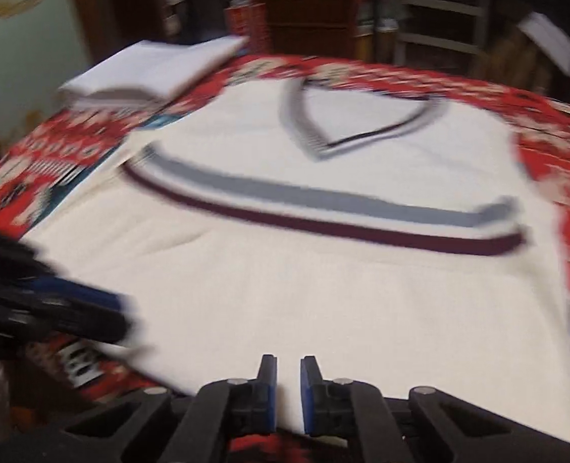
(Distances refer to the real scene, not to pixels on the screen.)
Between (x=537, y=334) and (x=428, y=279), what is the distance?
0.260ft

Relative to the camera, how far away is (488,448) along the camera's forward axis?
52 millimetres

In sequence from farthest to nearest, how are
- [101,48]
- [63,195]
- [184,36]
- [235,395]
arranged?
[184,36], [101,48], [63,195], [235,395]

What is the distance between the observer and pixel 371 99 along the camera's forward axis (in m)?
0.439

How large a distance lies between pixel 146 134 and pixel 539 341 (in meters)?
0.420

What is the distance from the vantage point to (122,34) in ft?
8.036

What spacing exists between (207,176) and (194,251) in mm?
92

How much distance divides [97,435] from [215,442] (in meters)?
0.029

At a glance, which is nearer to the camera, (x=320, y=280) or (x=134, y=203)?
(x=320, y=280)

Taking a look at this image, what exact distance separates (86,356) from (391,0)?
1917mm

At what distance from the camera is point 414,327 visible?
19.9 centimetres

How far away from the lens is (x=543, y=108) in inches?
17.40

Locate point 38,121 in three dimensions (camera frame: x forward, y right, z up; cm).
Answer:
(146.5, -117.4, 56.1)

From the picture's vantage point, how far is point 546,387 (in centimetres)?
15.6

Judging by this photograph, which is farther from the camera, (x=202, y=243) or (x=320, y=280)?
(x=202, y=243)

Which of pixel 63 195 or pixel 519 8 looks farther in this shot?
pixel 519 8

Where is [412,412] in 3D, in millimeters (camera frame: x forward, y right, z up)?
(76, 30, -41)

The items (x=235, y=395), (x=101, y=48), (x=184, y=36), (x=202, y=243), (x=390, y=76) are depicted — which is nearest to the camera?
(x=235, y=395)

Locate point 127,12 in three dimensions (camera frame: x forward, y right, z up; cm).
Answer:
(219.9, -111.5, 160.7)

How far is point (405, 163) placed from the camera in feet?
1.043

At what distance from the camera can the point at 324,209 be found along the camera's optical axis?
28.0 cm

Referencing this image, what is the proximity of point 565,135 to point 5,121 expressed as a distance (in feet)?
6.195

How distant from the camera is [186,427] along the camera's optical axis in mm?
67
